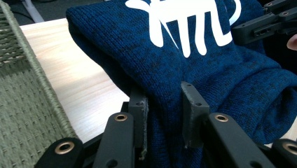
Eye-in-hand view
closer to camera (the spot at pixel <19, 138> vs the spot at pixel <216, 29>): the spot at pixel <216, 29>
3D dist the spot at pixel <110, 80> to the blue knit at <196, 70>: 24 cm
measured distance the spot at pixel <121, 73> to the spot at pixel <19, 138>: 23 cm
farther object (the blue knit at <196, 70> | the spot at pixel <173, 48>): the blue knit at <196, 70>
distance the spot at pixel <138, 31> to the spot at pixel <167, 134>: 6 cm
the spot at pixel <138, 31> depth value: 8 cm
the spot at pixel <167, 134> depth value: 9 cm
